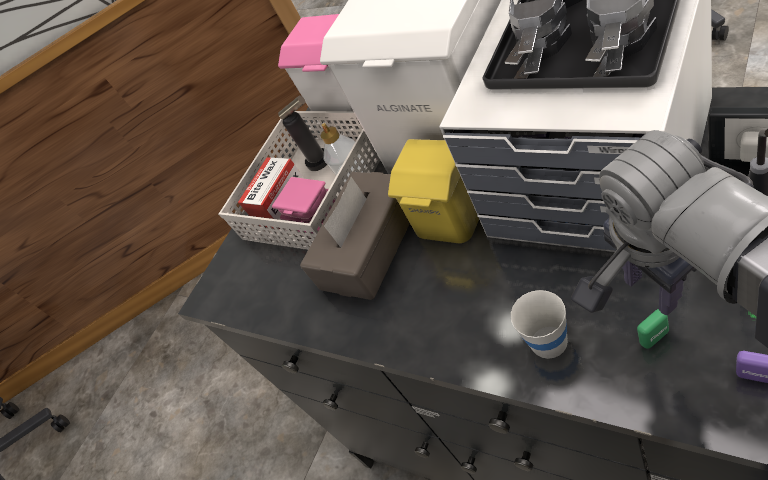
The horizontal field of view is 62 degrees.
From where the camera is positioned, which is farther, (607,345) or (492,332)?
(492,332)

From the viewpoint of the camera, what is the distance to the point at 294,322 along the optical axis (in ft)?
3.416

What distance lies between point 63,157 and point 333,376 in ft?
4.536

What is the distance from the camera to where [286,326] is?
104.3 centimetres

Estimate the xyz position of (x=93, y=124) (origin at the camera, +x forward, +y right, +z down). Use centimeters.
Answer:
(200.8, -90.8, -36.1)

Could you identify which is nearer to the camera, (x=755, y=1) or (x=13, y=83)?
(x=13, y=83)

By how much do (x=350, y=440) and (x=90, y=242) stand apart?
49.85 inches

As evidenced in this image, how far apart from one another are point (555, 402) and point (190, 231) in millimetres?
1865

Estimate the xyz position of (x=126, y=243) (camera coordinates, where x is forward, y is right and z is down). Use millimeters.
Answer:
(2313, -927, 13)

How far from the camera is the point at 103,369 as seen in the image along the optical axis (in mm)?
2409

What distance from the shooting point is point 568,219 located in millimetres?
864

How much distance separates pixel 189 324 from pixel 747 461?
2024mm

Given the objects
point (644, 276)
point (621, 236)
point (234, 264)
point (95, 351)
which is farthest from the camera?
point (95, 351)

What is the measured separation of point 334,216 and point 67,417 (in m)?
1.846

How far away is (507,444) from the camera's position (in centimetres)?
104.6

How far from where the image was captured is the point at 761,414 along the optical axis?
0.703 meters

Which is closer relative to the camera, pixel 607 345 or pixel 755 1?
pixel 607 345

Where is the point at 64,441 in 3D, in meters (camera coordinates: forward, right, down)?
(2.263, -1.126, 0.710)

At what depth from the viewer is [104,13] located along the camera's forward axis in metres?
1.821

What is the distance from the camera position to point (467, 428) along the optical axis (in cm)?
106.4

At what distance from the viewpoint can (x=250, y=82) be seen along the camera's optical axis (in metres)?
2.140

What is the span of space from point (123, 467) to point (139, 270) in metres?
0.704

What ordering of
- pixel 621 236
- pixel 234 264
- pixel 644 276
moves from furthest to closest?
pixel 234 264 > pixel 644 276 > pixel 621 236
